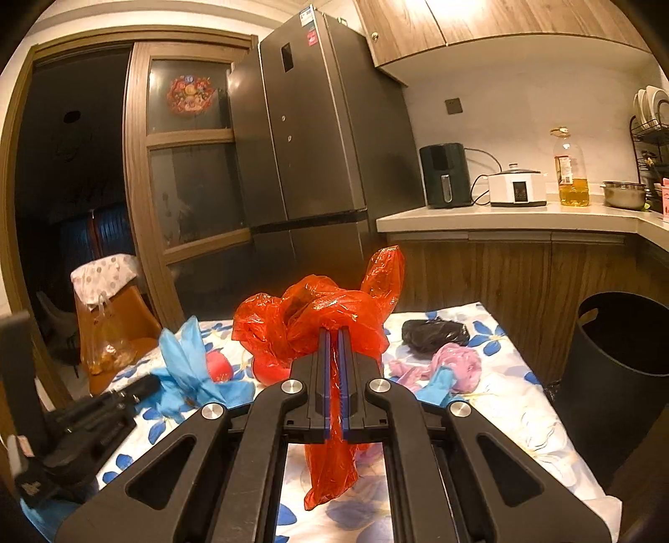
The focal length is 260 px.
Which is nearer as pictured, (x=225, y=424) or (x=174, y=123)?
(x=225, y=424)

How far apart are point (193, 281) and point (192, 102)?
3.267 feet

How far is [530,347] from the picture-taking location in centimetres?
69.6

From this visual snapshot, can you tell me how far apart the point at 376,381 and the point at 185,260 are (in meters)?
1.290

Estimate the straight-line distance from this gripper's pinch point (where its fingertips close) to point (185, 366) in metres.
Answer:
0.150

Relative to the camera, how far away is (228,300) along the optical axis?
134.2 centimetres

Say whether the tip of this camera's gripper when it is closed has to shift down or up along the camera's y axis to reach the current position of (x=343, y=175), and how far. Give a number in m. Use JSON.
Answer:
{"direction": "up", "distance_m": 0.377}

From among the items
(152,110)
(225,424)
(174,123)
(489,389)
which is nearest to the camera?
(225,424)

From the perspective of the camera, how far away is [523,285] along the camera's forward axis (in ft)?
2.215

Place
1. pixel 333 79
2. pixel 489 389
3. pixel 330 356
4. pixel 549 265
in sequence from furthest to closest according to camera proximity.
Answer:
1. pixel 333 79
2. pixel 549 265
3. pixel 489 389
4. pixel 330 356

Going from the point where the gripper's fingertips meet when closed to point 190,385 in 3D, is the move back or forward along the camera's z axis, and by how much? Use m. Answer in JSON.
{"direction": "forward", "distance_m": 0.054}

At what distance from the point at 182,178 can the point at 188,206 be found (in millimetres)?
159

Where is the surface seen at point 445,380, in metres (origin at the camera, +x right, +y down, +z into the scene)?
(0.118, 0.112, 0.236)

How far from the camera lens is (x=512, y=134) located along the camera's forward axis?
0.909 m

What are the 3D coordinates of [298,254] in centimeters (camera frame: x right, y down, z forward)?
(-15.1, -8.3, 112.4)

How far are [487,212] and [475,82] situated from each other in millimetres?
875

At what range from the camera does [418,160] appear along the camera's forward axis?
4.224 ft

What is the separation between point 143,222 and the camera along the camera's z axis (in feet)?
3.076

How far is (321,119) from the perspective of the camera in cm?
82.0

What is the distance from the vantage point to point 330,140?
2.734 ft

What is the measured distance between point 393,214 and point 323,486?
41.33 inches

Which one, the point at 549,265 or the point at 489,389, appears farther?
the point at 549,265

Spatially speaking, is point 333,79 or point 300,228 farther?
point 300,228

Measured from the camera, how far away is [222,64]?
1.112 metres

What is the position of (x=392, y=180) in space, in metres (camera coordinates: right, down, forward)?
(0.262, -0.407, 1.060)

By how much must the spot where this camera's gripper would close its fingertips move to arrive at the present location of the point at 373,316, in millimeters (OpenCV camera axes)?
(20, -14, 2)

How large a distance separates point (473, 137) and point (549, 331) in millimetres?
992
